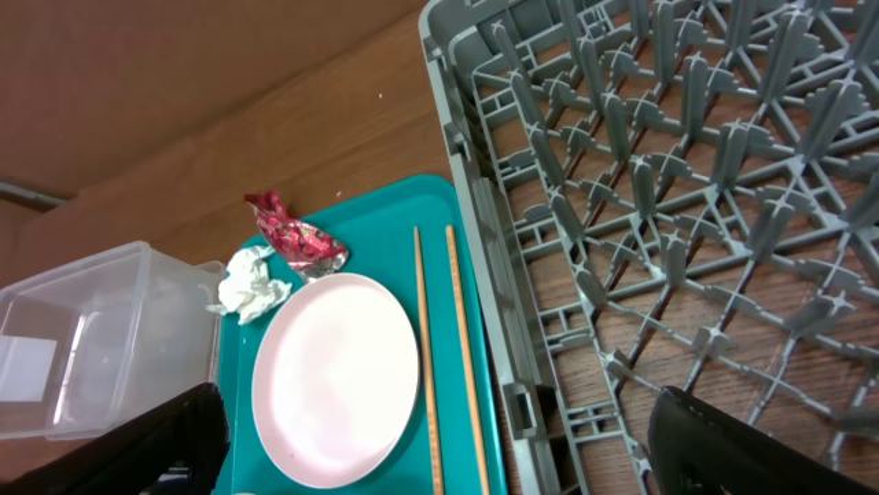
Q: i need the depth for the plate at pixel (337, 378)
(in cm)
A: 41.9
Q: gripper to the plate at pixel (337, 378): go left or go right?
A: left
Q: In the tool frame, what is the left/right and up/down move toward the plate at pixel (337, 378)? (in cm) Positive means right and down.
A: [-9.4, 21.6]
